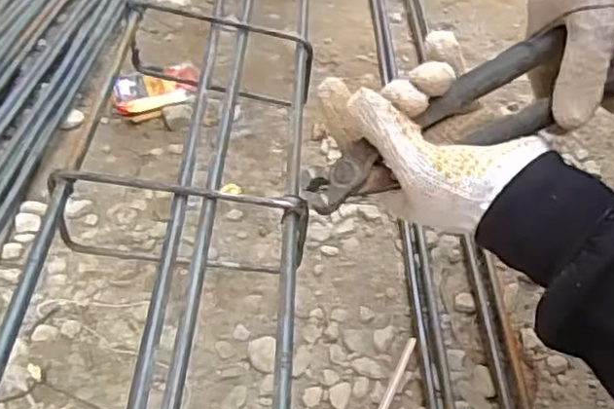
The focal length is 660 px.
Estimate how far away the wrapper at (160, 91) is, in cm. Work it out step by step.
Endpoints: (113, 95), (197, 78)
True size ≈ 9.5 cm
Apparent size = √((197 − 113)² + (95 − 78)²) = 86 px
Depth = focal length × true size ÷ apparent size = 660 × 9.5 ÷ 86 = 72.9 cm
